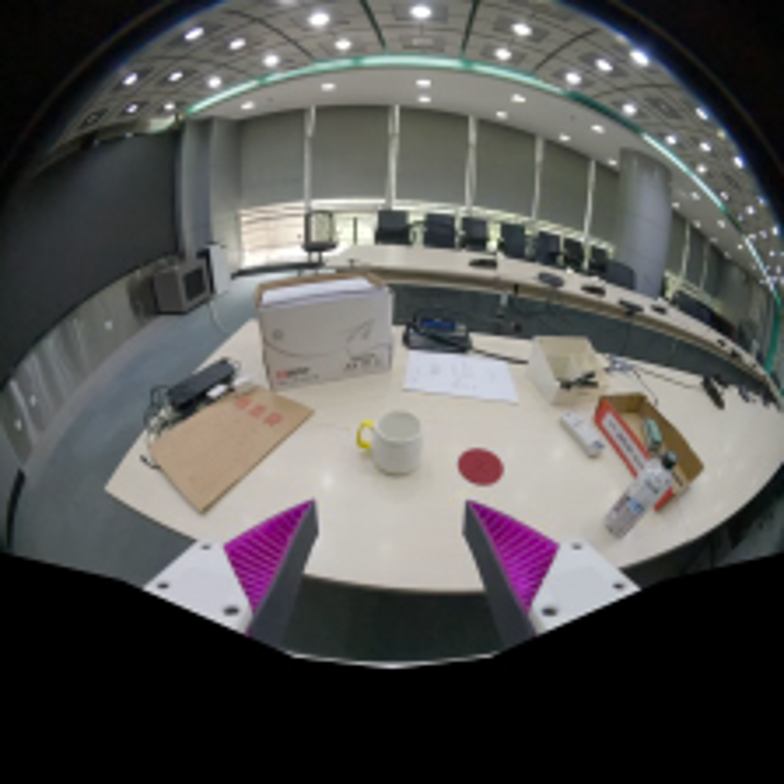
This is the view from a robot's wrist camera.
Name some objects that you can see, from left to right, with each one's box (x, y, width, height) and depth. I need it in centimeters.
1. black electronic device: [168, 360, 70, 53], 64.3 cm
2. white cardboard box: [256, 273, 136, 119], 65.2 cm
3. black office chair: [301, 210, 39, 52], 418.8 cm
4. white mug: [357, 410, 67, 66], 48.8 cm
5. black office chair: [374, 210, 39, 35], 417.4 cm
6. white paper sheet: [402, 350, 116, 52], 81.4 cm
7. black electronic device: [402, 312, 70, 42], 94.4 cm
8. black office chair: [424, 214, 31, 34], 428.3 cm
9. red round coaster: [458, 448, 46, 38], 55.4 cm
10. black office chair: [458, 217, 32, 35], 437.8 cm
11. black office chair: [497, 224, 31, 35], 428.2 cm
12. white open box: [528, 336, 81, 70], 76.3 cm
13. black office chair: [536, 231, 28, 35], 431.6 cm
14. black office chair: [602, 259, 35, 31], 280.1 cm

